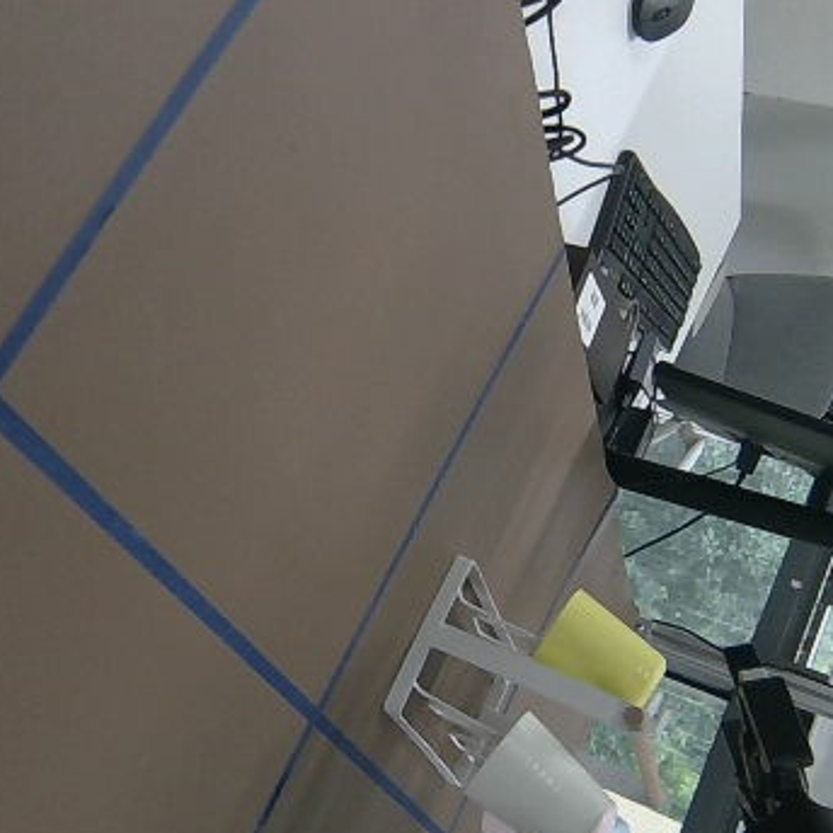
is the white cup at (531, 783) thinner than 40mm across no
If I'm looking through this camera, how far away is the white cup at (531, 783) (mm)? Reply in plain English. The camera is 777mm from the white cup at (531, 783).
